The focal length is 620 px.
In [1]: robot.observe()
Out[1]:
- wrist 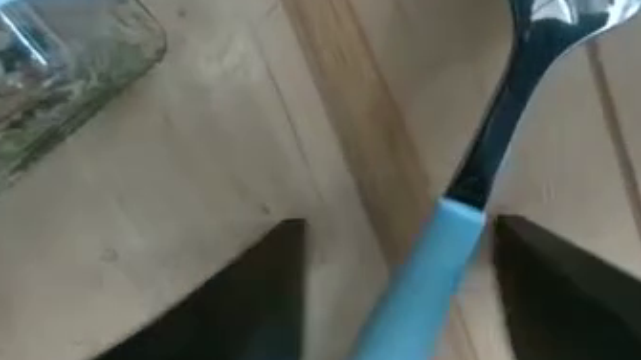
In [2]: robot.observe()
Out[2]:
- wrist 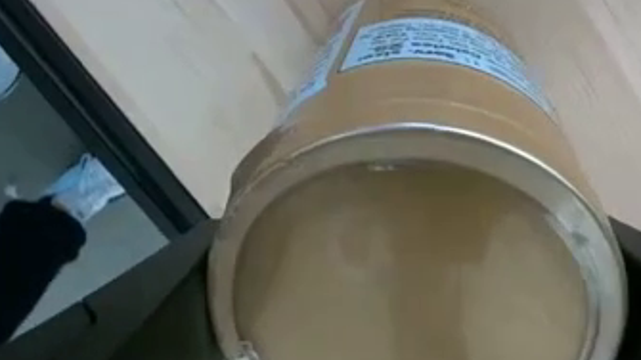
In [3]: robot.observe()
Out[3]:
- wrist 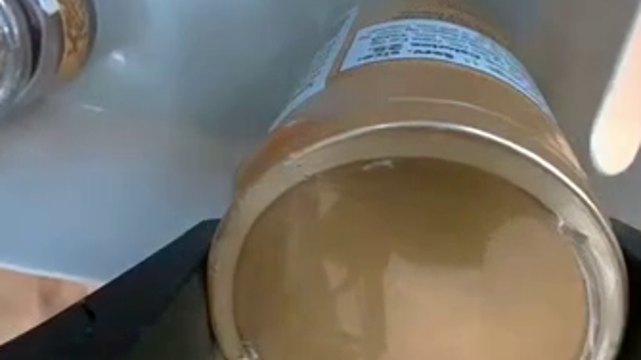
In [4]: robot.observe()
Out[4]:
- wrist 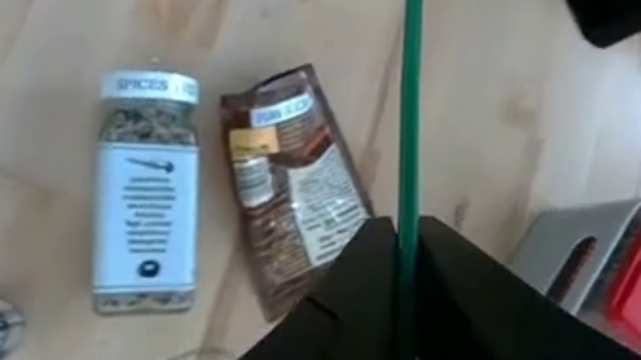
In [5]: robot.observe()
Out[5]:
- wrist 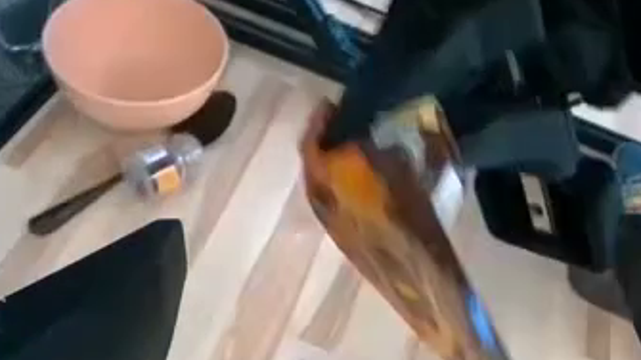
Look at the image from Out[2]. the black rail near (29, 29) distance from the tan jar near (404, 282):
17.4 cm
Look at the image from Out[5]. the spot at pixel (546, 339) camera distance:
52.4 cm
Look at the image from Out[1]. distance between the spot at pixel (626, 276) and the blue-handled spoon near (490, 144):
2.5 cm
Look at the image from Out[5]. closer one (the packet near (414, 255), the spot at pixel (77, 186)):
The packet near (414, 255)
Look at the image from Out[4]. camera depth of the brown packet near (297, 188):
32.9 cm
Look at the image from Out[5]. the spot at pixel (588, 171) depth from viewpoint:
23.4 cm
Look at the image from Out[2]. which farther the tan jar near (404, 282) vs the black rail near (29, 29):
The black rail
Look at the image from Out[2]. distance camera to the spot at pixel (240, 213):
8.3 cm
